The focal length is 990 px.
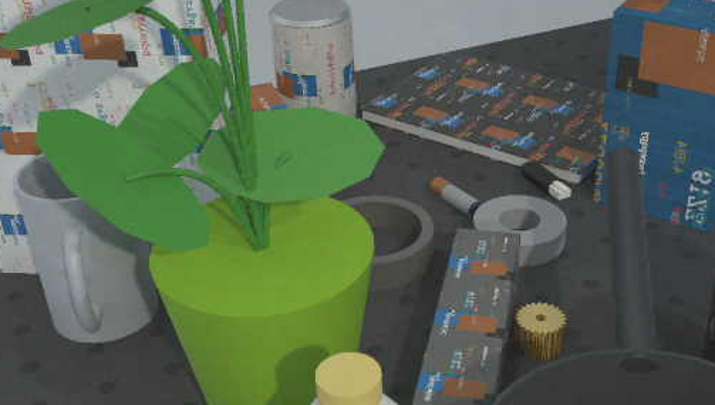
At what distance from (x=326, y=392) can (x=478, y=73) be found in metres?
0.621

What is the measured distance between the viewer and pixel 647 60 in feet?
2.387

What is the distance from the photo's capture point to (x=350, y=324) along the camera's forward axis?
22.07 inches

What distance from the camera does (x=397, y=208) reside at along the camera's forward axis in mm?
778

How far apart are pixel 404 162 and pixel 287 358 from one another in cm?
36.7

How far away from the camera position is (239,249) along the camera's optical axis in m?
0.571

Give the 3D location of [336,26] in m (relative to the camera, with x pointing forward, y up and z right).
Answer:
(0.882, 0.154, -0.018)

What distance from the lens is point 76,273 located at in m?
0.617

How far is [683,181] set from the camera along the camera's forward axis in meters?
0.756

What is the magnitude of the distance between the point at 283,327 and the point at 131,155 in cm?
11.8

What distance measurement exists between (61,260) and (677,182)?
455 mm

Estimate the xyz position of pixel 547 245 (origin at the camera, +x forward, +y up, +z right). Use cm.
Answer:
(73.5, -3.2, 14.2)

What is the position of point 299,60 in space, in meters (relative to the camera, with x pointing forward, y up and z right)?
(0.892, 0.126, -0.051)

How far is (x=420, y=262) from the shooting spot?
28.65 inches

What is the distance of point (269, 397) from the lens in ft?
1.846

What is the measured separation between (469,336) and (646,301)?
0.402 ft

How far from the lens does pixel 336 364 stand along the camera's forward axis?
0.451 m
